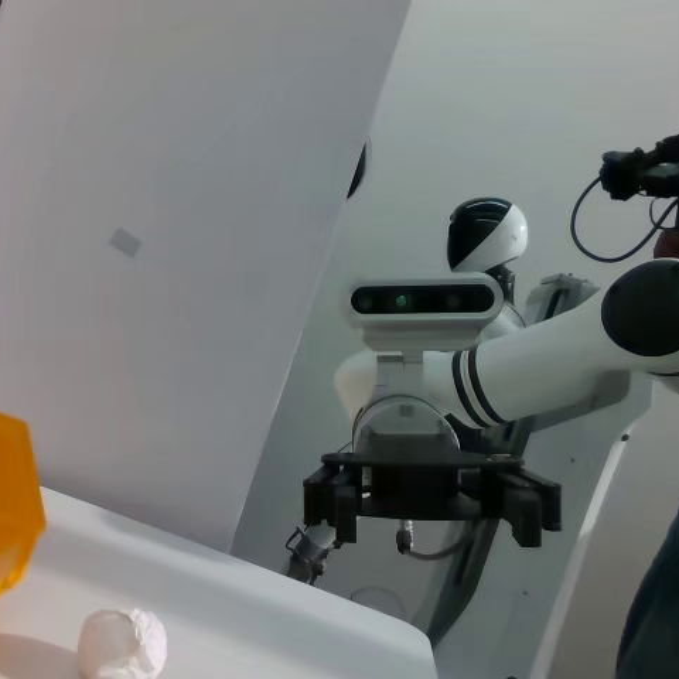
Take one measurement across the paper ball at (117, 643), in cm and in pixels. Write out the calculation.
Actual span ≈ 5.2 cm
Endpoints: (78, 643), (166, 643)
Apparent span = 166 - 78 = 88 px
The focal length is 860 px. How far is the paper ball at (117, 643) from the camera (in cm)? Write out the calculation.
Depth = focal length · actual span / apparent span = 860 · 5.2 / 88 = 50.8 cm
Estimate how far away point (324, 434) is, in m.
2.408
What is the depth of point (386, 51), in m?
0.862
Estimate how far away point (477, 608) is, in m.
2.032
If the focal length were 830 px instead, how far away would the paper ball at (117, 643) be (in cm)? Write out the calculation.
Depth = focal length · actual span / apparent span = 830 · 5.2 / 88 = 49.0 cm
